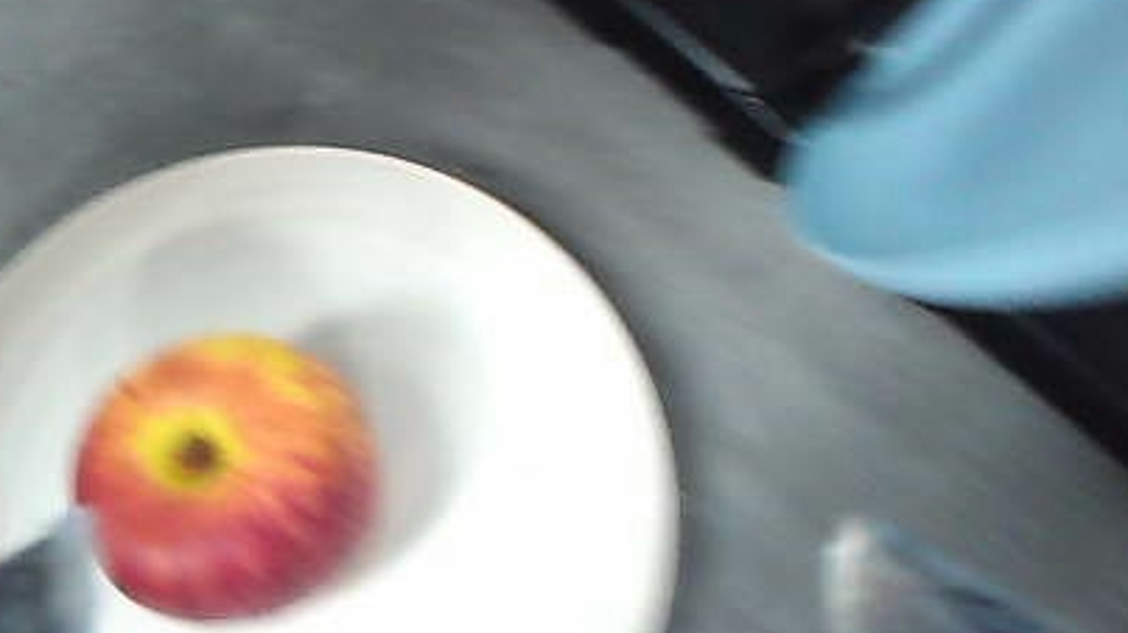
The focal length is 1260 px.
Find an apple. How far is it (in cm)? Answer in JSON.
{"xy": [230, 455], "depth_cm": 27.9}
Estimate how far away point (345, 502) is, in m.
0.285
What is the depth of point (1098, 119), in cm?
24.0
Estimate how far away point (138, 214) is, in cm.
34.2
